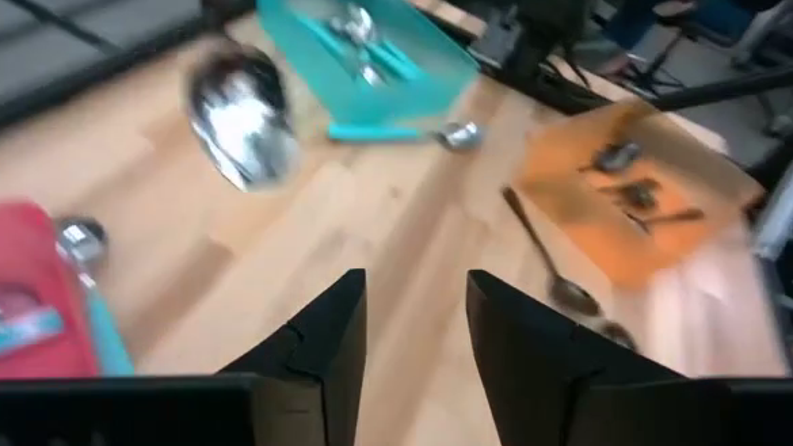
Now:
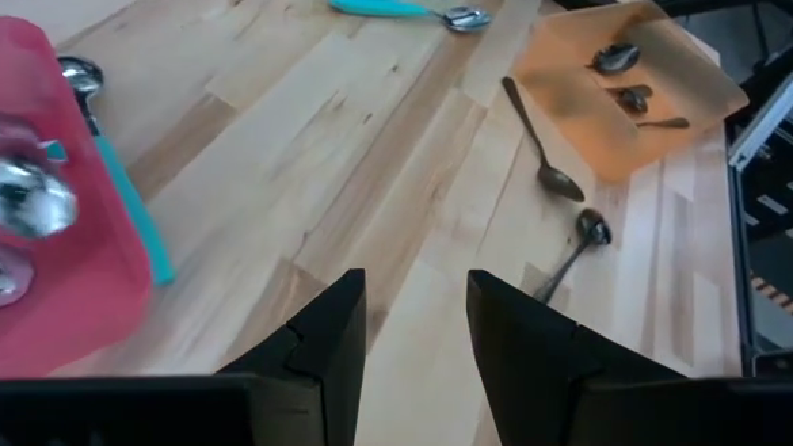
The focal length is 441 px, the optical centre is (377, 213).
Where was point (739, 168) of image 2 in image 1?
[765, 256]
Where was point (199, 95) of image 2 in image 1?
[199, 242]
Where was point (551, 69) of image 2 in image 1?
[549, 178]
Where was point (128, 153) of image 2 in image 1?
[125, 312]
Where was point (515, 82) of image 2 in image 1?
[516, 191]
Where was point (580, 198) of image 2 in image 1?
[596, 311]
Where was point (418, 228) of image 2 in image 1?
[425, 364]
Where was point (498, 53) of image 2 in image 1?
[495, 164]
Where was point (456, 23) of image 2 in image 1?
[451, 139]
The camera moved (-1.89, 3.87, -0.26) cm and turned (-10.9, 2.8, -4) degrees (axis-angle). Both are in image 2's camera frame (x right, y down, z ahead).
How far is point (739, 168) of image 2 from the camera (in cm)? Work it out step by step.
Same point in image 1: (765, 256)
Lens distortion: small
Without the rotation = (765, 256) rotated by (10.9, -2.8, 4) degrees = (725, 197)
Parallax in y = 197 - 168 = 29 px
Pixels from centre = 197 - 213 = -16 px
Depth = (focal length * move down - pixels from centre * move ahead) / parallax = (441 * 3.87 - (-16) * (-0.26)) / 29 = (1706.67 - 4.16) / 29 = 1702.51 / 29 = 58.7 cm
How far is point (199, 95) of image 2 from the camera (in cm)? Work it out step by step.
Same point in image 1: (199, 242)
Lens distortion: small
Without the rotation = (199, 242) rotated by (10.9, -2.8, 4) degrees = (173, 144)
Parallax in y = 144 - 95 = 49 px
Pixels from centre = 144 - 213 = -69 px
Depth = (focal length * move down - pixels from centre * move ahead) / parallax = (441 * 3.87 - (-69) * (-0.26)) / 49 = (1706.67 - 17.94) / 49 = 1688.73 / 49 = 34.5 cm
